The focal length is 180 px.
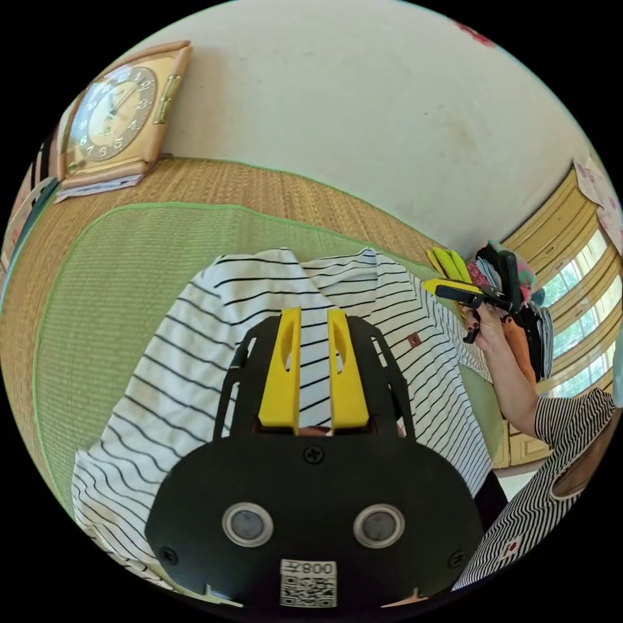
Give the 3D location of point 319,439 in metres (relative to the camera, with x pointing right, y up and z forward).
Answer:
(0.002, -0.039, 0.052)

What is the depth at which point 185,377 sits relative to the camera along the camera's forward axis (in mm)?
152

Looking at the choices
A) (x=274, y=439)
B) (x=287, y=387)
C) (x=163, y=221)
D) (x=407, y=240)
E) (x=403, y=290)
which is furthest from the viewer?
(x=407, y=240)

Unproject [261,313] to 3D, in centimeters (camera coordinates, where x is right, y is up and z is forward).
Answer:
(-6.7, 0.6, 22.6)

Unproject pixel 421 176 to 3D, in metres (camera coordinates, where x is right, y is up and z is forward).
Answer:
(0.409, 0.542, 0.499)

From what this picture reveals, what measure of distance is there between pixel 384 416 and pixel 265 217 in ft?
1.222

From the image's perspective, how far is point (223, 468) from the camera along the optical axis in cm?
4.1

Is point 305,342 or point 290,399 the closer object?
point 290,399

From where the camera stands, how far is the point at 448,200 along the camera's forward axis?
24.12 inches

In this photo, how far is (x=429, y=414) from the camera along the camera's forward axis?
0.943ft

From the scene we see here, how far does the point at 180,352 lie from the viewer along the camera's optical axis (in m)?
0.160

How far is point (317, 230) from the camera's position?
1.232 feet

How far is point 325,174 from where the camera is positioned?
48.4 centimetres

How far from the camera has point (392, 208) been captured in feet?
2.135

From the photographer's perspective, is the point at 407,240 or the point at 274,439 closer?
the point at 274,439

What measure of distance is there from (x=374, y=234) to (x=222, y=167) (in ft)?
1.577

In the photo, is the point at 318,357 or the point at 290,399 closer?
the point at 290,399

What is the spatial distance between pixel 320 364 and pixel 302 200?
41.0 centimetres

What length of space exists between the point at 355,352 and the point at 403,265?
528 millimetres

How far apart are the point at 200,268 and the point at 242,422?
23.6 cm

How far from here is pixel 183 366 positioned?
0.512ft

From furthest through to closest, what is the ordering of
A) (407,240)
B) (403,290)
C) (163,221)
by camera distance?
(407,240) > (403,290) > (163,221)

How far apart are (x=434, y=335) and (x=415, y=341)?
105 mm
